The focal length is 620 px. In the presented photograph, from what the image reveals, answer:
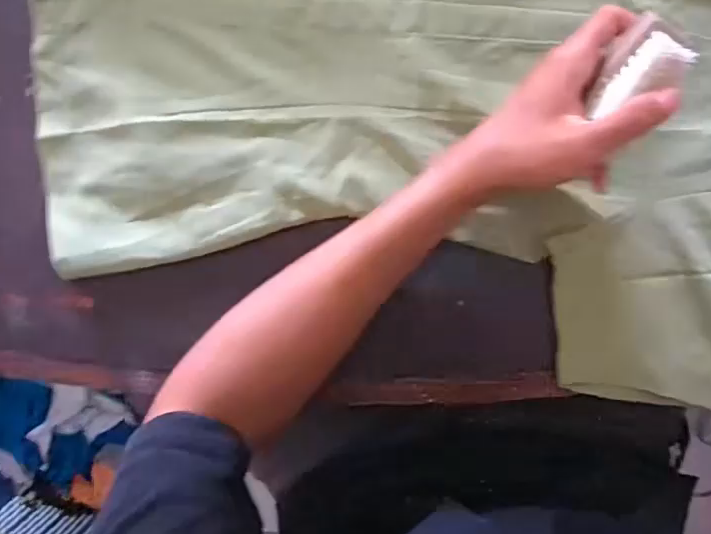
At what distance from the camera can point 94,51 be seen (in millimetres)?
460

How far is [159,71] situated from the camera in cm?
45.4

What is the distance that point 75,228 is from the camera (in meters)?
0.450

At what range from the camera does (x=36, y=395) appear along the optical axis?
0.980 meters

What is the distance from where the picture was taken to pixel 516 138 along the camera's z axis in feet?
1.120

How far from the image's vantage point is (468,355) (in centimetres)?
46.1

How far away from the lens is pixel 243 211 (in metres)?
0.440

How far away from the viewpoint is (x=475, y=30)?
0.434m

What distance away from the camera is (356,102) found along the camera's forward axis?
438mm
